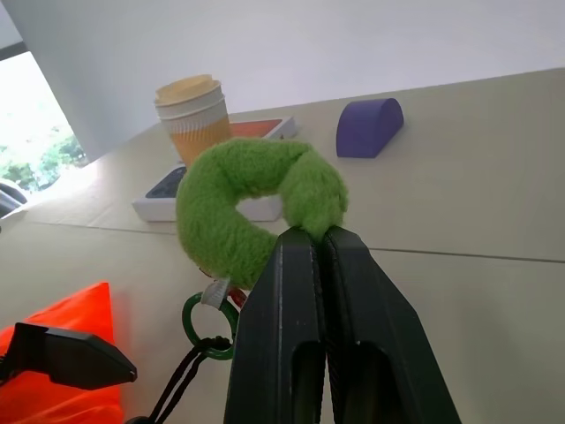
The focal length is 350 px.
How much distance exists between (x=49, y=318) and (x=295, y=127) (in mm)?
410

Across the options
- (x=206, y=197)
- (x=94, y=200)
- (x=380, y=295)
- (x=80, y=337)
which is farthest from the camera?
(x=94, y=200)

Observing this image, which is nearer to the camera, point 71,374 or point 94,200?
point 71,374

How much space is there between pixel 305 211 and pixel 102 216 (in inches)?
18.84

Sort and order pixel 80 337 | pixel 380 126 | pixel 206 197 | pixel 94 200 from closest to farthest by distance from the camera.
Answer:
pixel 206 197, pixel 80 337, pixel 380 126, pixel 94 200

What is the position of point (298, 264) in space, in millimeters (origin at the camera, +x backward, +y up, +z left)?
(-72, -11, -4)

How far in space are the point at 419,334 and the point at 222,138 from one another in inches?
13.43

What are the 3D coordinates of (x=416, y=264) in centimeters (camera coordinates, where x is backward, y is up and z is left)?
(-24.3, -3.7, -9.7)

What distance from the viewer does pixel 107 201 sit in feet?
1.791

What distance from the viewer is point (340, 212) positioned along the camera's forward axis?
0.098 meters

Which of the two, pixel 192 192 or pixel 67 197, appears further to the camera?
pixel 67 197

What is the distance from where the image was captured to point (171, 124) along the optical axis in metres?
0.355

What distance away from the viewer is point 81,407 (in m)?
0.201

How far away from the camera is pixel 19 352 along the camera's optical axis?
0.177 meters

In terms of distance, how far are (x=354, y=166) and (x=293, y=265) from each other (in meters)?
0.342

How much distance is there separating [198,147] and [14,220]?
1.492 ft

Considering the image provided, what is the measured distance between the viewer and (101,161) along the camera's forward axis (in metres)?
0.733

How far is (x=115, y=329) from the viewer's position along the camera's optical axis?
0.936ft

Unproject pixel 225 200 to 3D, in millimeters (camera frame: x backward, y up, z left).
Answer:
(-112, 3, 17)

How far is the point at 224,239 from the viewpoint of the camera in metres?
0.103

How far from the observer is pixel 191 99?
1.121 ft

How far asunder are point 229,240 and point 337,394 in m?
0.051

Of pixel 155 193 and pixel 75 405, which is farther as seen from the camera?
pixel 155 193
